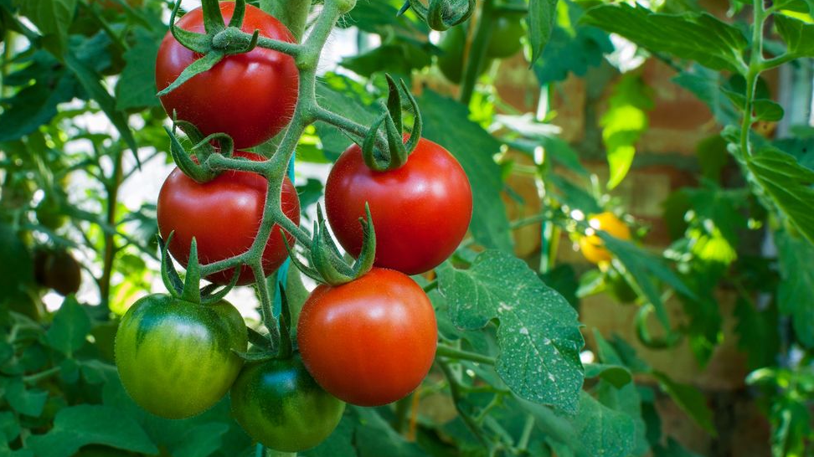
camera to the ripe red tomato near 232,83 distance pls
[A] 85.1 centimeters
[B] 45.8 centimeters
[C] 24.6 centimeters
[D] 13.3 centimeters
B
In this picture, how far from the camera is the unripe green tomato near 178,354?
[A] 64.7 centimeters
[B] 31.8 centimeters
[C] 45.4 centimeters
C
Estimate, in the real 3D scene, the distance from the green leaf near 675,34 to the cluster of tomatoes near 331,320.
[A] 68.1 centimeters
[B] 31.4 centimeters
B
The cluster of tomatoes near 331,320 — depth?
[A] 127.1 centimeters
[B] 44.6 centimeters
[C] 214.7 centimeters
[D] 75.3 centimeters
B
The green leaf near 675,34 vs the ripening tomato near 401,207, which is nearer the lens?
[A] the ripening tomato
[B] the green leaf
A
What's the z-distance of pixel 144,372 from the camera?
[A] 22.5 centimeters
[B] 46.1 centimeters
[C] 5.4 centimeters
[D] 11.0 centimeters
B
